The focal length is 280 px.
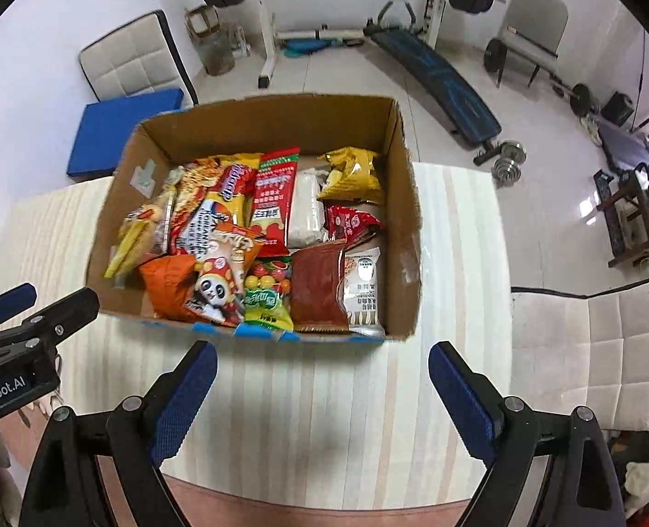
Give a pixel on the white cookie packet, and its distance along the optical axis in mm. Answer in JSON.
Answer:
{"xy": [363, 289], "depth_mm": 286}

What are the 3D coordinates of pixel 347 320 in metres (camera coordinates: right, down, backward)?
(0.024, 0.057, -0.280)

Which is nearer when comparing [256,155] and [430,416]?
[430,416]

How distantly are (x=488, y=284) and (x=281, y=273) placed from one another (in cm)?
25.0

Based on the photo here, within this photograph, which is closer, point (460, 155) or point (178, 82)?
point (178, 82)

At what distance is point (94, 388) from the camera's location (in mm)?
289

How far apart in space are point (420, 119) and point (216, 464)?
4.986 feet

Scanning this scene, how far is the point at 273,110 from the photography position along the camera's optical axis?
0.936 ft

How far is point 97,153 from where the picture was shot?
0.652 m

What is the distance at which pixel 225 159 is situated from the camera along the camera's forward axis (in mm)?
345

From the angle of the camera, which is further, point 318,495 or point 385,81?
point 385,81

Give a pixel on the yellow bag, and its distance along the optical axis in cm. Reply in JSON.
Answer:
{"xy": [351, 176], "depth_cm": 29.7}

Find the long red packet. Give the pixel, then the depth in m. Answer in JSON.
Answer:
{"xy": [273, 201], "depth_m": 0.307}

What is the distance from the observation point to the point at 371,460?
0.263 meters

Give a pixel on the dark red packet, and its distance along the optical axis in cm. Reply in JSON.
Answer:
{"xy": [317, 289], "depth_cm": 27.5}

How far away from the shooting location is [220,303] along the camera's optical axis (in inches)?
10.56

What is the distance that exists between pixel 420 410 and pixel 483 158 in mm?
1280

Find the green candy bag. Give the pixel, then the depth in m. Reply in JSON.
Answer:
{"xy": [266, 305], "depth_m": 0.278}

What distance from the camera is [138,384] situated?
293 millimetres

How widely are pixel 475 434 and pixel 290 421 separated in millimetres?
260

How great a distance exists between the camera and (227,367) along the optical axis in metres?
0.300

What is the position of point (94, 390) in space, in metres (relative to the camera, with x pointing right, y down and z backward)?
(-0.345, 0.191, -0.289)
